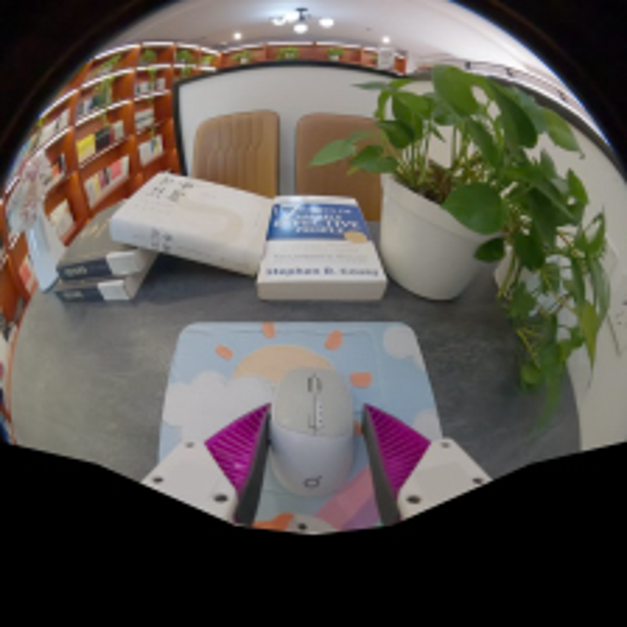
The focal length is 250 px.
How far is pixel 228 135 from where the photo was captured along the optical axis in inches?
32.35

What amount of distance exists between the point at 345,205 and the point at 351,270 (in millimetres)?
158

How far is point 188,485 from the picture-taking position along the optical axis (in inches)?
2.49

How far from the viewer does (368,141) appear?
0.691 meters

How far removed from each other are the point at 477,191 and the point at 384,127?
104 mm

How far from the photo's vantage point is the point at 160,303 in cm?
26.4

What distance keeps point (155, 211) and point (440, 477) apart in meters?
0.356

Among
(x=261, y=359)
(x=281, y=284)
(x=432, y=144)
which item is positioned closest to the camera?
(x=261, y=359)

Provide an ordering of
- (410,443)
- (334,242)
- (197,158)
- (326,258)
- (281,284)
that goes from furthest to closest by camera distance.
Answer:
(197,158) > (334,242) > (326,258) > (281,284) > (410,443)

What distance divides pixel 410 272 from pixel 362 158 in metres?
0.142

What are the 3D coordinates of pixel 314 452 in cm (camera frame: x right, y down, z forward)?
(0.0, 9.0, 14.0)

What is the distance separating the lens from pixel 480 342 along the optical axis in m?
0.250

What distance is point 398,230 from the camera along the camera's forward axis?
241 mm

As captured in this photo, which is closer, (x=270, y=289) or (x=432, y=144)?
(x=270, y=289)

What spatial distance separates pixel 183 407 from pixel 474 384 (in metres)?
0.295

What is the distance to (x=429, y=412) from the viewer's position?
0.646 ft

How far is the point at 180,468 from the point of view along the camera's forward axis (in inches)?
2.83

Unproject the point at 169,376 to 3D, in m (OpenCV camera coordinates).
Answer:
(-0.145, 0.064, 0.208)

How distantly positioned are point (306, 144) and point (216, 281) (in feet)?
2.095

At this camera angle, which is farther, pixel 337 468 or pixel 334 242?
pixel 334 242

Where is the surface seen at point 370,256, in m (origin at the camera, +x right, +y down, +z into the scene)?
(0.068, -0.068, 0.284)

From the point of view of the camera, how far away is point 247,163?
3.016 ft

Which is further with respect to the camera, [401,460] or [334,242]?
[334,242]
